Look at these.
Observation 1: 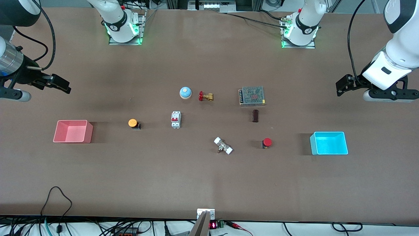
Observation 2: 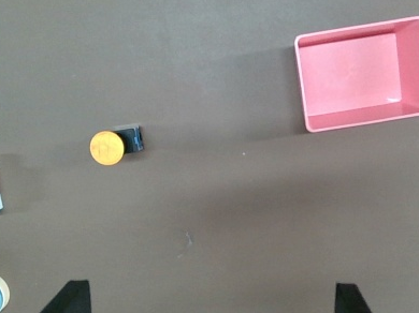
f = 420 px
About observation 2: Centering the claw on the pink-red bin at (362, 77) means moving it 16.4 cm right and 10.0 cm up.
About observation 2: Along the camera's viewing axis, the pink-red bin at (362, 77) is 52.6 cm out.
